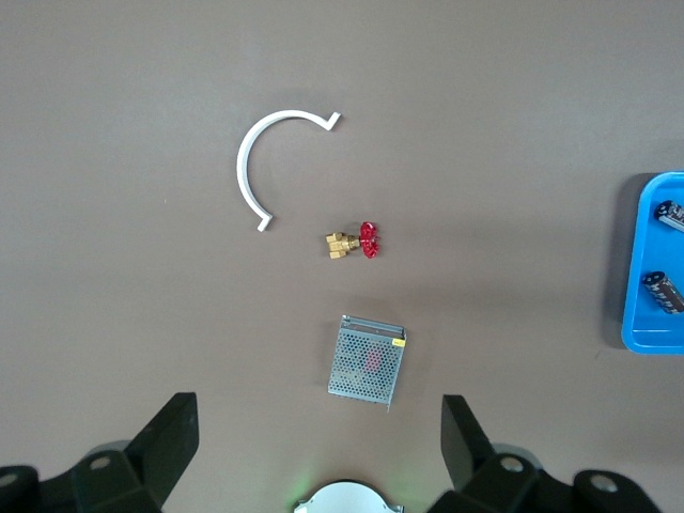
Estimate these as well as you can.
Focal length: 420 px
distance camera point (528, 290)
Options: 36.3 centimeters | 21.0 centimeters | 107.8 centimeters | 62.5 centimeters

62.5 centimeters

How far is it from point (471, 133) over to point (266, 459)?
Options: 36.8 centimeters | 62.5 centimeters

62.5 centimeters

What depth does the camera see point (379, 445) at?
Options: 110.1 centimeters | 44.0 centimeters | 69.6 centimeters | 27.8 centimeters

69.6 centimeters

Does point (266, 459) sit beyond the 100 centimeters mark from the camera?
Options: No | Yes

No

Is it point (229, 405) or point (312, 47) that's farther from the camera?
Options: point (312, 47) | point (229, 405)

point (229, 405)

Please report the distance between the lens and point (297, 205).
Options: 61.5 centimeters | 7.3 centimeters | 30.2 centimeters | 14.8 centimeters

61.5 centimeters

